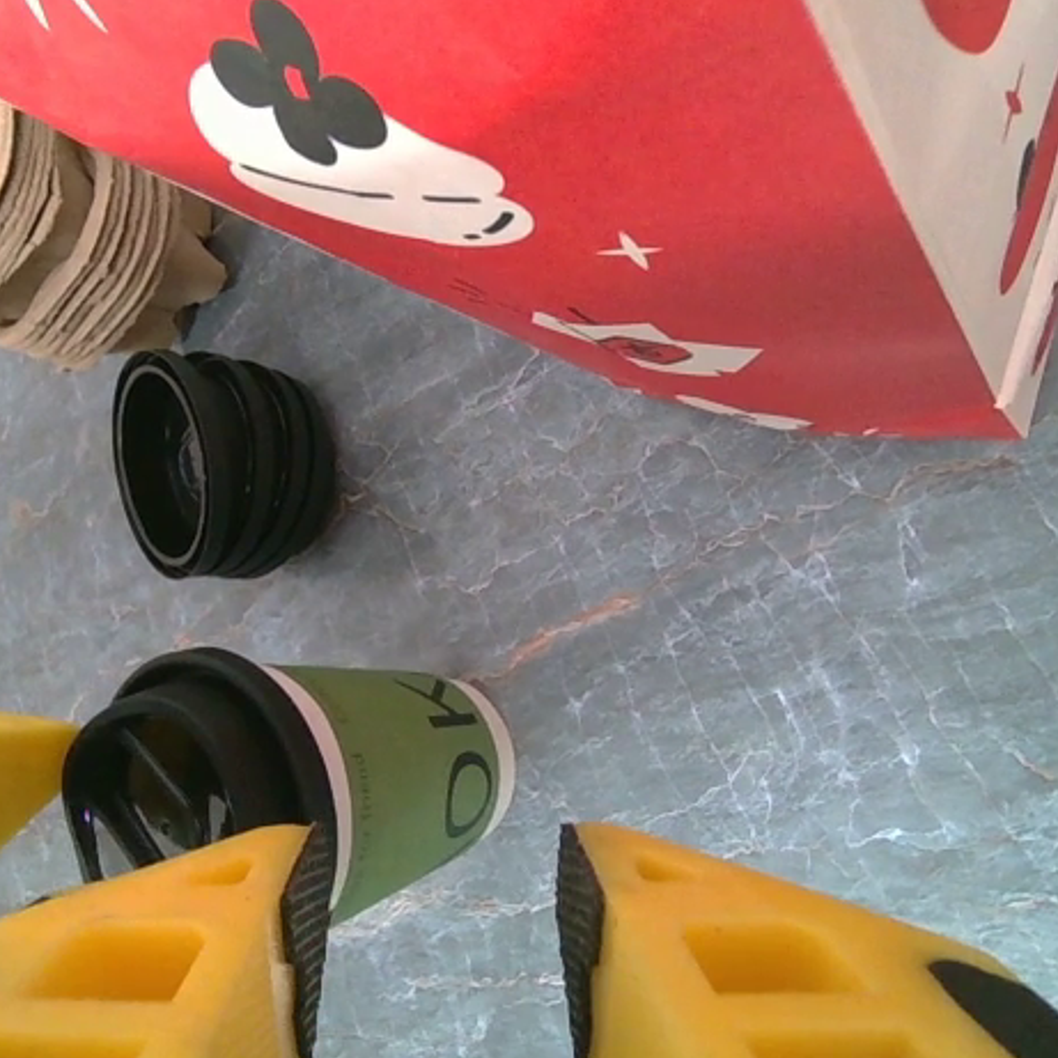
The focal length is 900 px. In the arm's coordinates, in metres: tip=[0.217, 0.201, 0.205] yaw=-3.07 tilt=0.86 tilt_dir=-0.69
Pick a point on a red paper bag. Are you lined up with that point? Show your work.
Red paper bag: at (659, 189)
Going straight down, the gripper lands at: (899, 712)
Offset right in the picture ~ 0.024 m (measured parallel to the ground, though from here the point appears left of the landing spot)
Offset up in the picture ~ 0.068 m
Picture right, in the arm's axes = (cos(yaw), sin(yaw)) = (cos(-3.07), sin(-3.07)) = (-0.997, -0.072)
Picture up, in the arm's axes = (-sin(yaw), cos(yaw)) = (0.072, -0.997)
Move = offset right * picture right + offset up * picture up = 0.024 * (-0.997, -0.072) + 0.068 * (0.072, -0.997) = (-0.019, -0.070) m
Target = tip + move = (0.217, 0.201) + (-0.019, -0.070) = (0.198, 0.131) m
Length of the move = sqrt((-0.019)**2 + (-0.070)**2) = 0.073 m
Lined up (within 0.02 m)? 0.073 >= 0.02, so no
